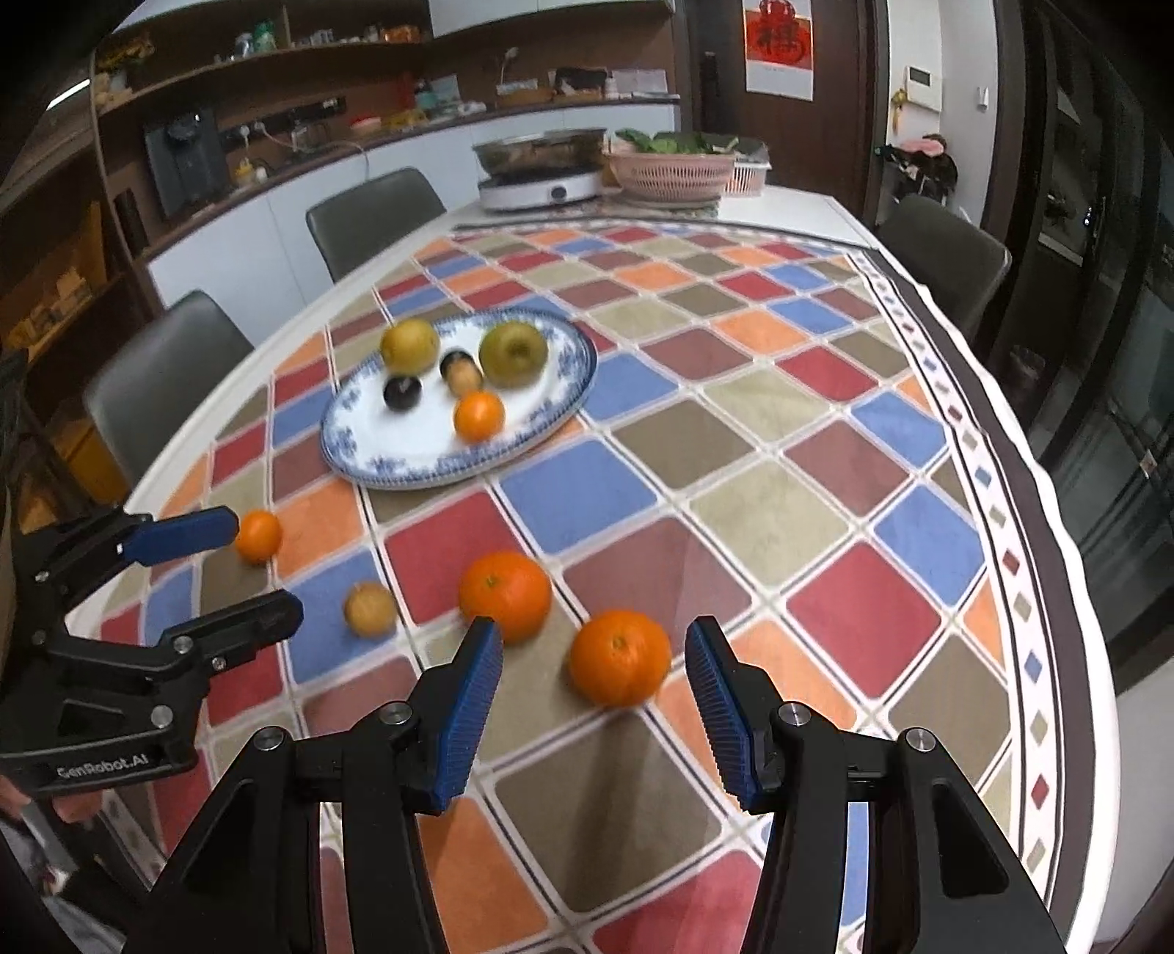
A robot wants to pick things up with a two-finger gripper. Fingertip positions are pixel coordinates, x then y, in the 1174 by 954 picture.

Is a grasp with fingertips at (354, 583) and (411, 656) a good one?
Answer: Yes

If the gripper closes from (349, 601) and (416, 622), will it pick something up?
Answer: Yes

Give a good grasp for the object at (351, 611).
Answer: [[347, 652], [410, 584]]

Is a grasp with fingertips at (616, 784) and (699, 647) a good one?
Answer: No

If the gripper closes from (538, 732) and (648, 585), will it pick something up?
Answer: Yes

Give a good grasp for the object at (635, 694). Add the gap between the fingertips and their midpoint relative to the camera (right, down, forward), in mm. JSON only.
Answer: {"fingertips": [[547, 674], [693, 660]], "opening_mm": 61, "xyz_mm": [11, 67, 179]}

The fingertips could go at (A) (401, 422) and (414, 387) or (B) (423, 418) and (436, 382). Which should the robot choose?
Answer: A

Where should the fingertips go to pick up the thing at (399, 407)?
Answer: [[373, 407], [439, 407]]

